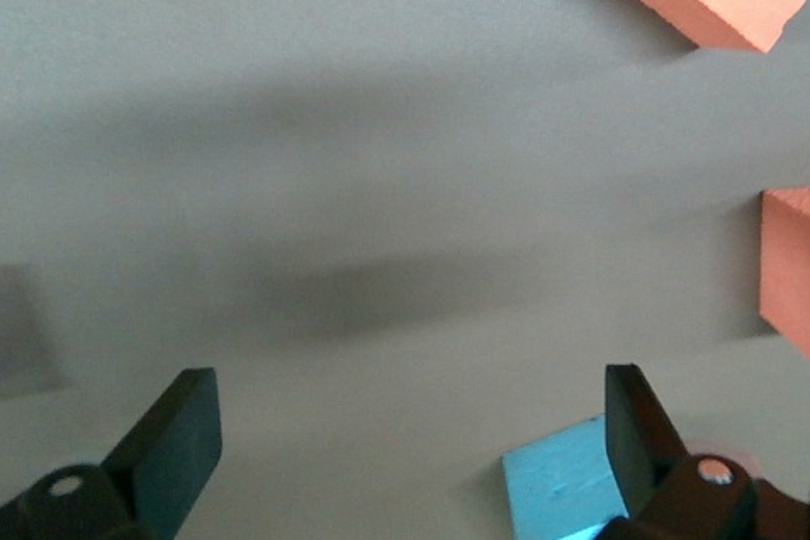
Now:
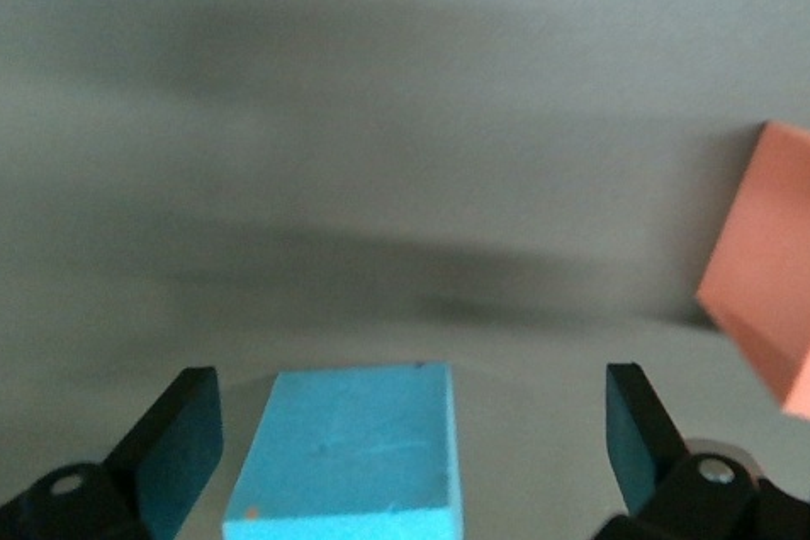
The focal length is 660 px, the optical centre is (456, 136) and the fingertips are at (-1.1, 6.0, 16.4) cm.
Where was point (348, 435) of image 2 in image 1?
[569, 480]
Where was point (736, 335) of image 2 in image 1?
[790, 336]
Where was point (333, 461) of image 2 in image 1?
[568, 498]
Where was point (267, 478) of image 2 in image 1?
[532, 520]
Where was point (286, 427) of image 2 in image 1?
[527, 486]
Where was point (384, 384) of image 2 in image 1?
[576, 439]
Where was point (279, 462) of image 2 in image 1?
[534, 509]
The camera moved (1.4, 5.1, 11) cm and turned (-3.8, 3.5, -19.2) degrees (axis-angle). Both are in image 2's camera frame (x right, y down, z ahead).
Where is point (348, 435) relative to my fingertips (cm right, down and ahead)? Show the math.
Match in image 1: (569, 480)
Lens distortion: small
Without the rotation = (569, 480) rotated by (3.8, -3.5, 19.2) degrees = (418, 436)
Shift in x = 418 − 348 = 70 px
Pixels from centre = 418 − 456 = -38 px
Depth = (focal length × move right − pixels from centre × move ahead) / shift = (660 × 1.4 − (-38) × 11) / 70 = (924 − (-418)) / 70 = 1342 / 70 = 19.2 cm
Right of the camera = (x − centre x) × depth / focal length = (348 − 456) × 19.2 / 660 = -3.1 cm
Down from the camera = (y − centre y) × depth / focal length = (435 − 136) × 19.2 / 660 = 8.7 cm
Offset = (right, down, depth) − fingertips = (-3.1, 8.7, 19.2) − (-1.1, 6.0, 16.4) = (-2.0, 2.7, 2.8) cm
Would the fingertips close on that exact spot? no
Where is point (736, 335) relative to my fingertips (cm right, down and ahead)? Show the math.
Match in image 1: (790, 336)
Lens distortion: small
Without the rotation = (790, 336) rotated by (3.8, -3.5, 19.2) degrees = (662, 372)
Shift in x = 662 − 736 = -74 px
Pixels from centre = 662 − 456 = 206 px
Depth = (focal length × move right − pixels from centre × move ahead) / shift = (660 × 1.4 − 206 × 11) / (-74) = (924 − 2266) / (-74) = -1342 / (-74) = 18.1 cm
Right of the camera = (x − centre x) × depth / focal length = (736 − 456) × 18.1 / 660 = 7.7 cm
Down from the camera = (y − centre y) × depth / focal length = (335 − 136) × 18.1 / 660 = 5.5 cm
Offset = (right, down, depth) − fingertips = (7.7, 5.5, 18.1) − (-1.1, 6.0, 16.4) = (8.8, -0.5, 1.7) cm
Would the fingertips close on that exact spot? no
